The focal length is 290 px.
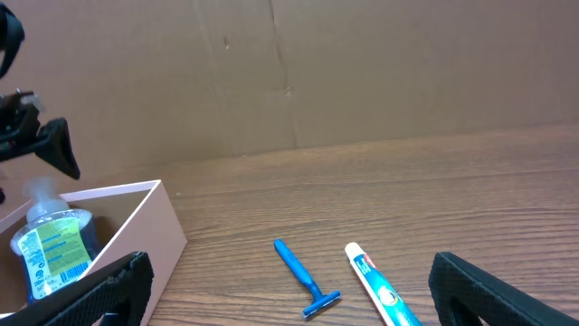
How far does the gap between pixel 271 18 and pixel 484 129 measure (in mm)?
463

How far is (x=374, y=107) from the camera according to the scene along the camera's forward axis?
1.913 ft

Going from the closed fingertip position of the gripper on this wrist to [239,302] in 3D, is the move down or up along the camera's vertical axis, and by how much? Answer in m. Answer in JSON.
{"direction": "down", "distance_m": 0.115}

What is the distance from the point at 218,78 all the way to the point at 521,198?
1.771 ft

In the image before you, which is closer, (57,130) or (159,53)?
(57,130)

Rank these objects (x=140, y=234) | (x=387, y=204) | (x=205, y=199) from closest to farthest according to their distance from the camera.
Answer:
(x=140, y=234) → (x=387, y=204) → (x=205, y=199)

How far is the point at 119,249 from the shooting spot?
260 millimetres

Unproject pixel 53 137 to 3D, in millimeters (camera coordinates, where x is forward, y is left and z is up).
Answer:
(331, 266, 28)

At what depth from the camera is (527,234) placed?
32.2 cm

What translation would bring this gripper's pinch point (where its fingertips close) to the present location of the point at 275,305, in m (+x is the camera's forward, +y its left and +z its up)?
(0.204, 0.011, -0.112)

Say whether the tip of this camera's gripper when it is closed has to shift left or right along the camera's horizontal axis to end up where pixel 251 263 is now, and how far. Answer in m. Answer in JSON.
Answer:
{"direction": "left", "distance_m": 0.042}

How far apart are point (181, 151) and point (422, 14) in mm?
563

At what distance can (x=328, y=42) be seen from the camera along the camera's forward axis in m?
0.538

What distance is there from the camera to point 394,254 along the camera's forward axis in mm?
331

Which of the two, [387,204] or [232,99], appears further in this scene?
[232,99]

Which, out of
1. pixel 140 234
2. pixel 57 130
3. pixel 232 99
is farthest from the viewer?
pixel 232 99

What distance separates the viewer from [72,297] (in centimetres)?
6.5

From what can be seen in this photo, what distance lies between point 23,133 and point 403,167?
0.520 m

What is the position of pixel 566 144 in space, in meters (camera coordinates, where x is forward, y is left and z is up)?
(0.474, -0.457, 0.028)

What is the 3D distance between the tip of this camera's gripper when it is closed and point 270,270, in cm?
26.6

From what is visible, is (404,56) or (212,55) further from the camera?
(212,55)

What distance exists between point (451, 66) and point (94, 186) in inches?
30.47

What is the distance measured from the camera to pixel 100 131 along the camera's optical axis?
0.688 metres

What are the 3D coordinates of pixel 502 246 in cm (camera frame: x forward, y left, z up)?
(31.4, -23.3, -9.2)

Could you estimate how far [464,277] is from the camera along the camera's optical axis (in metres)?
0.077

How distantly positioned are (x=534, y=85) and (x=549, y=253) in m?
0.374

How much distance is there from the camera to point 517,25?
1.608ft
